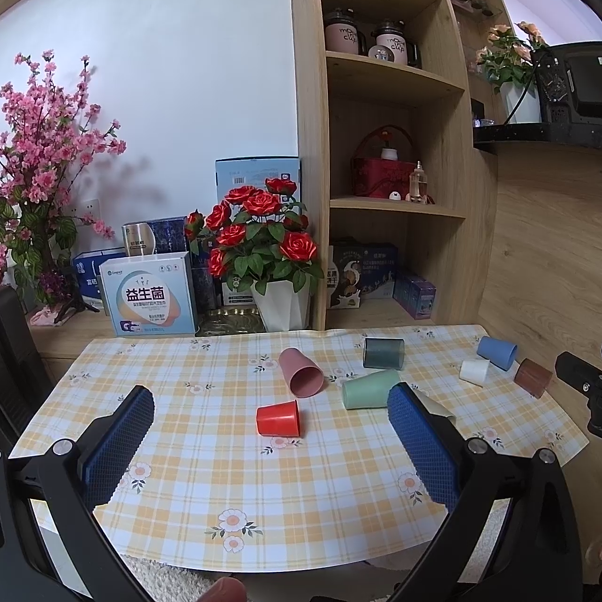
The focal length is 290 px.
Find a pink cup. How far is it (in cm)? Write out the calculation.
Pixel: (308, 381)
Edges: (288, 348), (313, 394)
Apparent size = √((313 - 288)² + (394 - 348)²) = 52 px
Real size ≈ 11.0 cm
Distance from the camera = focal length · real size / apparent size = 290 · 11.0 / 52 = 61.3 cm
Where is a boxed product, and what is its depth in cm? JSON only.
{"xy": [149, 290], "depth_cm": 78.8}
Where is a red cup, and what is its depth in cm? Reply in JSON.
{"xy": [277, 420], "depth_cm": 43.7}
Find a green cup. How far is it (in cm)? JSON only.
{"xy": [363, 392], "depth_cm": 48.8}
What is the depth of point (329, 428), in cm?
47.2
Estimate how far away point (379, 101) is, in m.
0.780
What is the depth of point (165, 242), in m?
0.847
